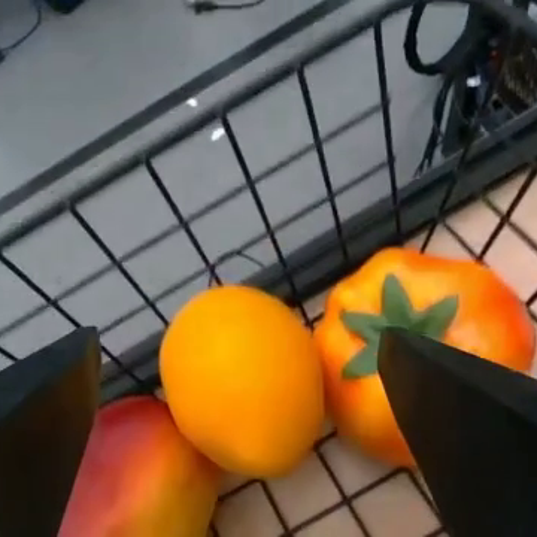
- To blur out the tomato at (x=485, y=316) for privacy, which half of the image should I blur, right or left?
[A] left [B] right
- [B]
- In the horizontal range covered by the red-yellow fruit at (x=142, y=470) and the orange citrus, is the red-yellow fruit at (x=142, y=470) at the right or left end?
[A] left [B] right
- [A]
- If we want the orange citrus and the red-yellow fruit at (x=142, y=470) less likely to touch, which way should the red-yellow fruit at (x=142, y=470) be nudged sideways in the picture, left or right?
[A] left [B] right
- [A]
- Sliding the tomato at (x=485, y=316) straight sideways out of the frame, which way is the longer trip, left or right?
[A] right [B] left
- [B]
